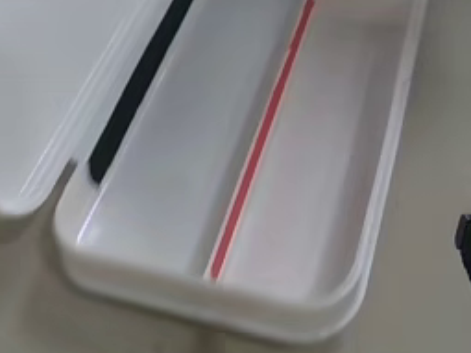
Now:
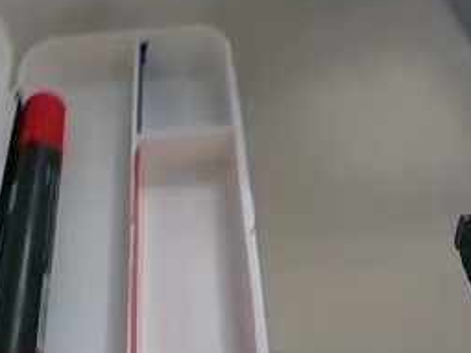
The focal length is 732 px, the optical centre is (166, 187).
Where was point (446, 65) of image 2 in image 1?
out of view
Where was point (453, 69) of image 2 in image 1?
out of view
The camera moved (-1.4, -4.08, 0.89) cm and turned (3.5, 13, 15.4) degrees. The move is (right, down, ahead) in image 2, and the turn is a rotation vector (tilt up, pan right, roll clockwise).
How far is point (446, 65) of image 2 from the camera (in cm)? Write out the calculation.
Same point in image 1: out of view, so can't triangulate
Estimated depth ~ 29.0 cm
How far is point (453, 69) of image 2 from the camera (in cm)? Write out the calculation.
Same point in image 1: out of view, so can't triangulate
Estimated depth ~ 28.8 cm
